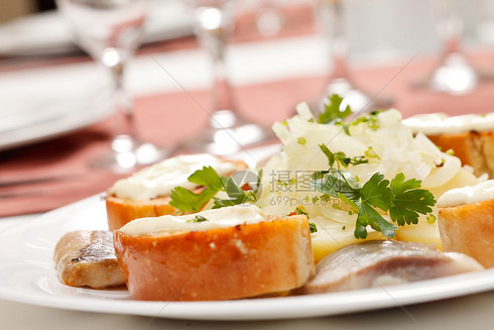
Query: Longest side of the bread crust seen at <217, 261> — how long?
Result: 5.9 centimeters
Query: width of the fish fillet seen at <88, 259>?
Result: 2.6 centimeters
Query: Quick one: depth of the herring fillet seen at <384, 266>?
Result: 37.8 centimeters
